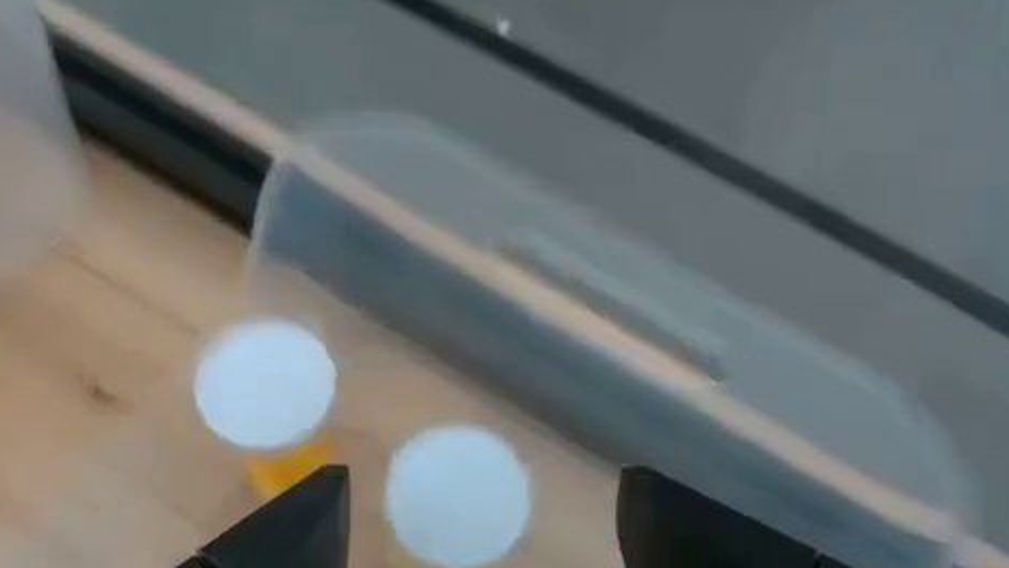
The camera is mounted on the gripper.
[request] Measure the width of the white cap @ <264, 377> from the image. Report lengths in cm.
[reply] 2.5
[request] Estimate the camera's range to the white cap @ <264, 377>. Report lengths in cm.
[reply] 12.9
